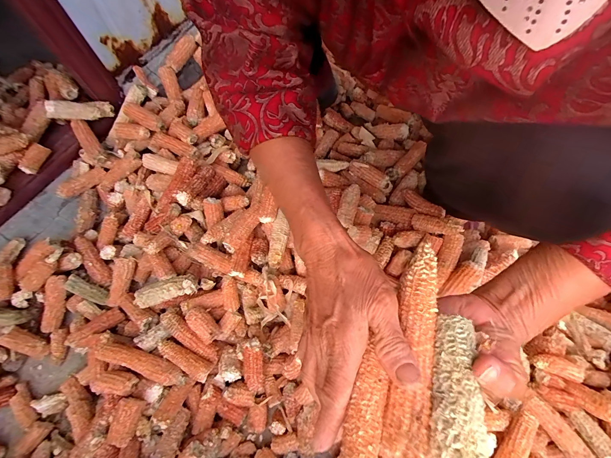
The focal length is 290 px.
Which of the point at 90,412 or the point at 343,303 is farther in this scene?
the point at 90,412

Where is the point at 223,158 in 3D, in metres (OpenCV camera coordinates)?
(-0.170, -0.145, 0.601)

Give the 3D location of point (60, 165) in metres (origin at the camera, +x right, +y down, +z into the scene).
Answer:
(-0.482, -0.125, 0.574)

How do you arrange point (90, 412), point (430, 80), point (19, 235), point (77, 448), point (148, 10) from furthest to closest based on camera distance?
1. point (148, 10)
2. point (19, 235)
3. point (90, 412)
4. point (77, 448)
5. point (430, 80)

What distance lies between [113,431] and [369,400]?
38.6 centimetres

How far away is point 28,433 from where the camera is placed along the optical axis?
45.6 cm

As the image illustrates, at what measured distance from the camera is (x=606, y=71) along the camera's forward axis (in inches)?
5.07

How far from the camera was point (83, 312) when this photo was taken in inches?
20.45

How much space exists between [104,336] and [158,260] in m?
0.140

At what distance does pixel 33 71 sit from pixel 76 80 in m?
0.511

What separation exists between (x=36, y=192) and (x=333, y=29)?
0.626 meters

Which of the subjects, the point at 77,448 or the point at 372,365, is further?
the point at 77,448

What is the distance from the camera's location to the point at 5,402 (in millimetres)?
469

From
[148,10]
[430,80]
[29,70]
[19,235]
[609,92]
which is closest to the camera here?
[609,92]

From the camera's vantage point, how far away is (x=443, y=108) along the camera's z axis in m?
0.230

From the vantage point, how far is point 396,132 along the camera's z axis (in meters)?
0.605

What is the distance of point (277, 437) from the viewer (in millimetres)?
459

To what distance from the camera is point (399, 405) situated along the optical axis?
0.208 meters

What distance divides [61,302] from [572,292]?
2.349ft

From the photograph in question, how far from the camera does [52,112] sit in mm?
558

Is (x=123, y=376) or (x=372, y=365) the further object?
(x=123, y=376)

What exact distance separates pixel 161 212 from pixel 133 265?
0.109m

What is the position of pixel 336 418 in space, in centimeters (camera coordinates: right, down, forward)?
(2.3, 14.0, 21.5)
